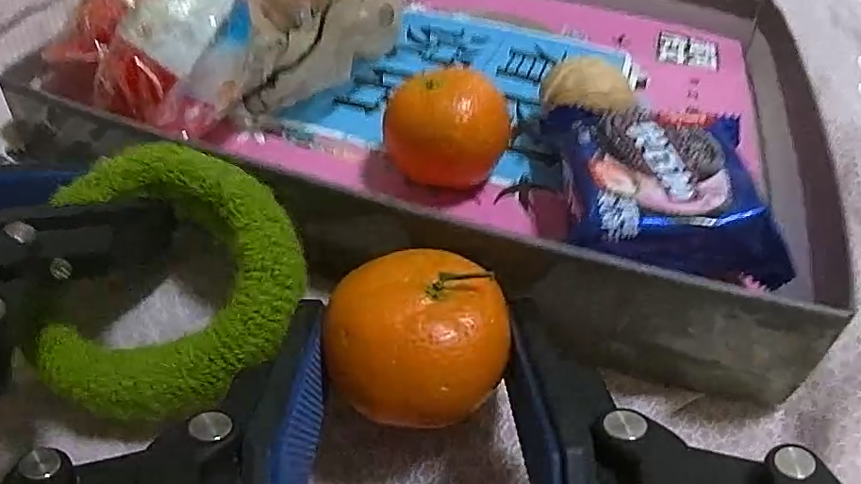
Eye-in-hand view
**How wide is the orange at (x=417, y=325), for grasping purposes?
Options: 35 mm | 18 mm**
35 mm

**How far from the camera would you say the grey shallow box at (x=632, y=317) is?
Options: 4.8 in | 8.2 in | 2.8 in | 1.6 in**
4.8 in

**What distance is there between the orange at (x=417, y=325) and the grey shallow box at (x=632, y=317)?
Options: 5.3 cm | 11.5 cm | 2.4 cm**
5.3 cm

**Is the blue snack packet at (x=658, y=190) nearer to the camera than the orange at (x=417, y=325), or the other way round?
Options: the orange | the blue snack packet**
the orange

